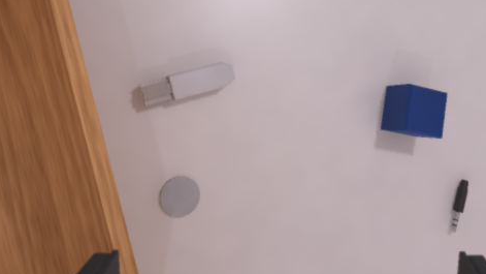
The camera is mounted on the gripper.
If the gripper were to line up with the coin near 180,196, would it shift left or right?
left
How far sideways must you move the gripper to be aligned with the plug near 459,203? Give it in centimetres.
11.2 cm right
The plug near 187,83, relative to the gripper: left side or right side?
left
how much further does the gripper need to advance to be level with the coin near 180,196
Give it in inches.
5.8 in
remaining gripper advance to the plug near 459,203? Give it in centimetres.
20.6 cm
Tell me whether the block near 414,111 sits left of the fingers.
no
